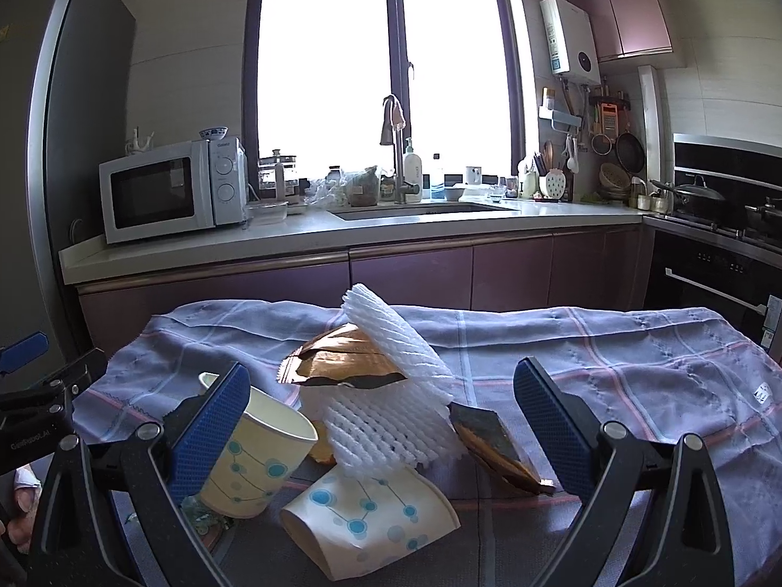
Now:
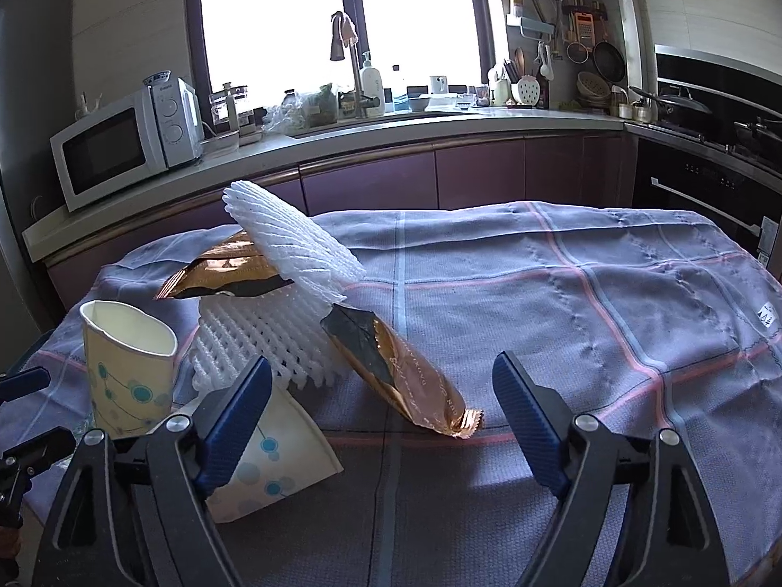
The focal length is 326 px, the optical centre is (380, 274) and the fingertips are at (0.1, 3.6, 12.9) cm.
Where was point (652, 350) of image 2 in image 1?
[666, 431]
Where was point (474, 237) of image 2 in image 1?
[525, 341]
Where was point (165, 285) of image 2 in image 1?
[283, 368]
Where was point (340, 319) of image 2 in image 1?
[469, 415]
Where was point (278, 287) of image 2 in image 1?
[390, 383]
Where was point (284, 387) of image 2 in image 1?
[412, 466]
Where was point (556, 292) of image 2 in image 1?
[593, 389]
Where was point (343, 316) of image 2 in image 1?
[471, 413]
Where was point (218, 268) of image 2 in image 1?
[334, 360]
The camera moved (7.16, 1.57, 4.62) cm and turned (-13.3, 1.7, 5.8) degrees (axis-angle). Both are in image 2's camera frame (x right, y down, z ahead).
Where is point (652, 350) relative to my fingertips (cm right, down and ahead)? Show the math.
Match in image 1: (666, 431)
Lens distortion: too large to triangulate
Depth ≈ 16.9 cm
Right of the camera ≈ 19.6 cm
Down from the camera ≈ 5.5 cm
Offset = (right, down, depth) - fingertips = (19.6, 5.5, 16.9) - (0.1, 3.6, 12.9) = (19.5, 1.9, 4.0) cm
Between the fingers? no
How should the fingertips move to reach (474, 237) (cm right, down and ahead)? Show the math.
Match in image 1: (525, 341)
Lens distortion: too large to triangulate
Depth ≈ 33.9 cm
Right of the camera ≈ 10.1 cm
Down from the camera ≈ -3.9 cm
Offset = (right, down, depth) - fingertips = (10.1, -3.9, 33.9) - (0.1, 3.6, 12.9) = (10.0, -7.5, 21.0) cm
Between the fingers? no
